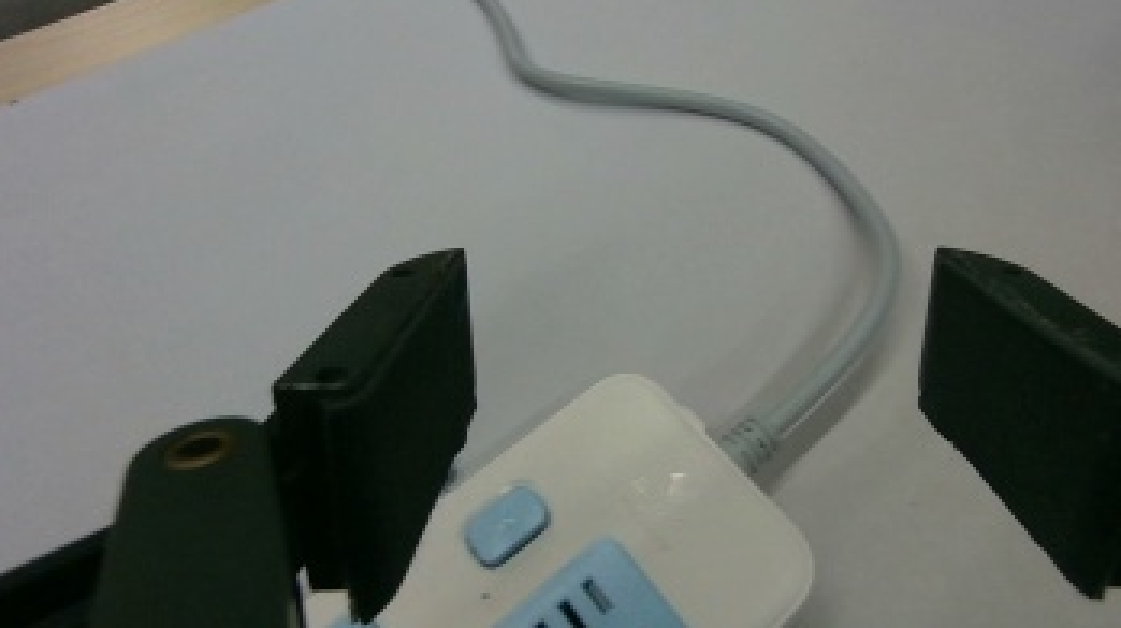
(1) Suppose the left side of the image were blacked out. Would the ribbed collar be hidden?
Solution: No
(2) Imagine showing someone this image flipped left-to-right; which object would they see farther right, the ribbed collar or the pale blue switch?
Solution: The pale blue switch
